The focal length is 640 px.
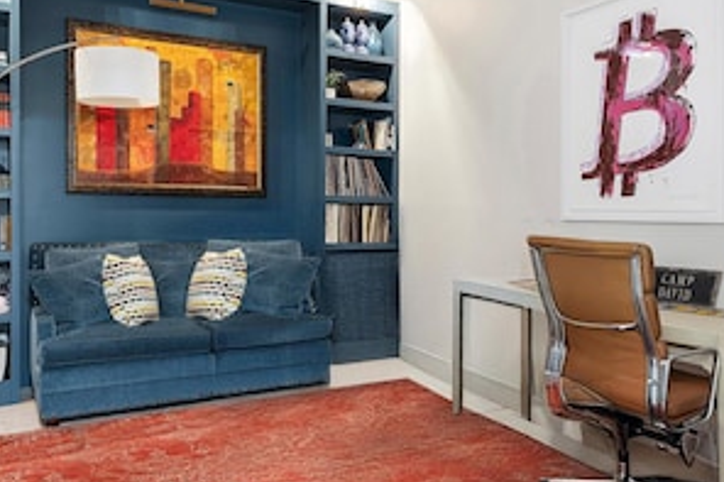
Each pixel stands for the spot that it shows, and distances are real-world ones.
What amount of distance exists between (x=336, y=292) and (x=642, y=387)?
2536mm

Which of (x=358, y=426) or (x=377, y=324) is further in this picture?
(x=377, y=324)

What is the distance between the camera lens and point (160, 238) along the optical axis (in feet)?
13.7

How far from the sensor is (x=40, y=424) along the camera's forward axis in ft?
10.5

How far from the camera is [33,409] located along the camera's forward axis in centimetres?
342

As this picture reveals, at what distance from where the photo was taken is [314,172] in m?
4.42

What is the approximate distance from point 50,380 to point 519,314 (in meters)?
2.53

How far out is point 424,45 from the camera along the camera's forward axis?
14.7 ft

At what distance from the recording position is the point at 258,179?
4440 mm

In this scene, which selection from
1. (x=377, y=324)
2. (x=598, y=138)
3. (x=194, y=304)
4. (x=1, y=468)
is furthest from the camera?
(x=377, y=324)

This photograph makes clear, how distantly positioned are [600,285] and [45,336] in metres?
2.67

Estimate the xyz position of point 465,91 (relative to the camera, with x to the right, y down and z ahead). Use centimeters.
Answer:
(64, -95, 407)

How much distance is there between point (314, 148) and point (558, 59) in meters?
1.73

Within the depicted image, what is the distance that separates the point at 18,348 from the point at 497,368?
2.74 metres

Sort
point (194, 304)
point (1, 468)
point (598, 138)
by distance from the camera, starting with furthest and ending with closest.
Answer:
point (194, 304) → point (598, 138) → point (1, 468)

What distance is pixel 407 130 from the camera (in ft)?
15.3

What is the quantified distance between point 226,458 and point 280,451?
25cm

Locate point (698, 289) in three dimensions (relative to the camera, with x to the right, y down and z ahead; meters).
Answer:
(1.35, 0.19, 2.70)

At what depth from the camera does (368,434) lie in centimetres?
318

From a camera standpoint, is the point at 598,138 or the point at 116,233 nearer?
the point at 598,138

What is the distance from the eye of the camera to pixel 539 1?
349 centimetres

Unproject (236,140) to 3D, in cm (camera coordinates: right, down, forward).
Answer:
(-88, -70, 435)
